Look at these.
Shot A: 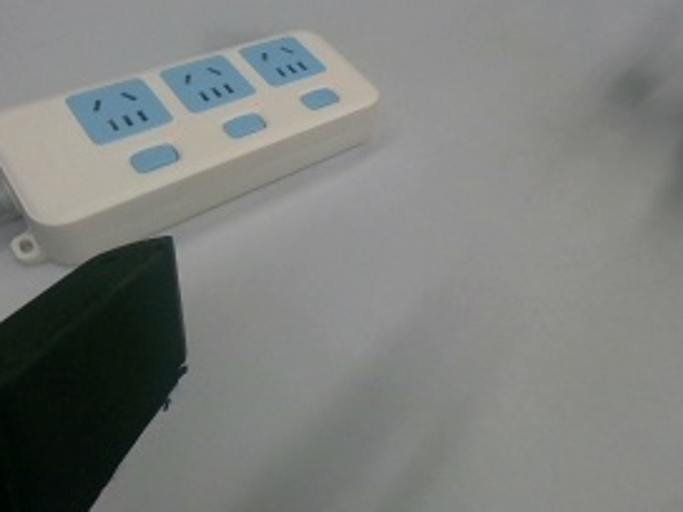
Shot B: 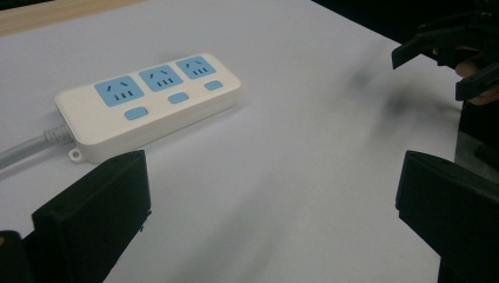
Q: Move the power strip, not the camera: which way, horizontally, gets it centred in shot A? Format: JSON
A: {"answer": "right"}
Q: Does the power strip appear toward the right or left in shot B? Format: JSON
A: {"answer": "left"}
